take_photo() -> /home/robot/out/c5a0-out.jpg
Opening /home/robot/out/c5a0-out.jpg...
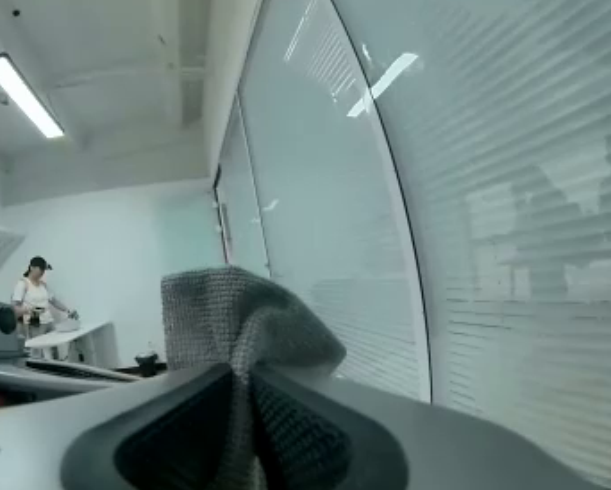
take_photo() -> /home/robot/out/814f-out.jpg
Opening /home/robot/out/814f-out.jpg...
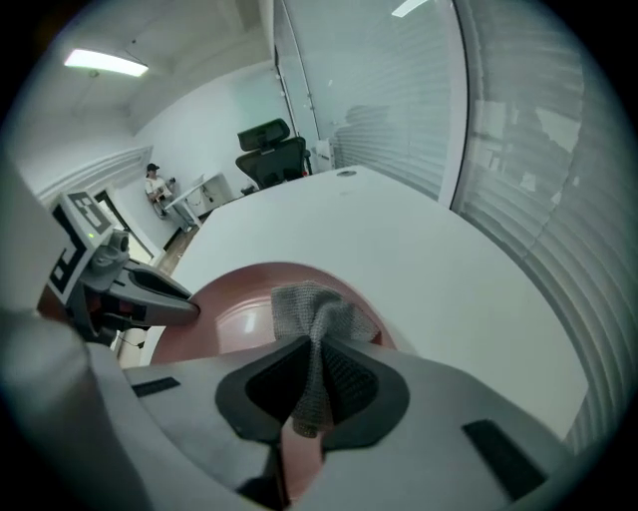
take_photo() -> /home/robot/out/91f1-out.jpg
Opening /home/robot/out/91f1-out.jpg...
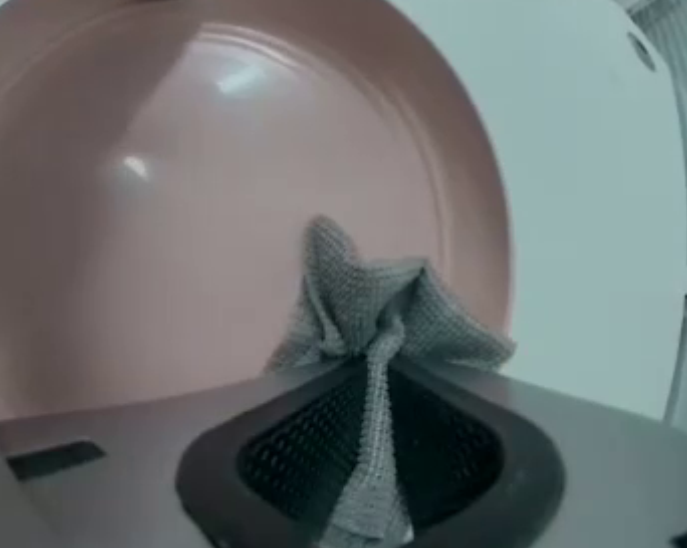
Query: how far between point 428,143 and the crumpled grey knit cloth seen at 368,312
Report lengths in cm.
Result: Best guess: 8 cm.
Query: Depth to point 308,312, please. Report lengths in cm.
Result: The depth is 13 cm.
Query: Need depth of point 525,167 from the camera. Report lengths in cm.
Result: Looks like 15 cm.
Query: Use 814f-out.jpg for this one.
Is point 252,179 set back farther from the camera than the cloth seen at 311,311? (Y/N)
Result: Y
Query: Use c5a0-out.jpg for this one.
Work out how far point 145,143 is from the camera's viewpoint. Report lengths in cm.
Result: I'd estimate 284 cm.
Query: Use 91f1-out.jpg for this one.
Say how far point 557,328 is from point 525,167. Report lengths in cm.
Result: Looks like 9 cm.
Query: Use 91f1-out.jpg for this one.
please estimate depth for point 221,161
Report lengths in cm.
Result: About 11 cm.
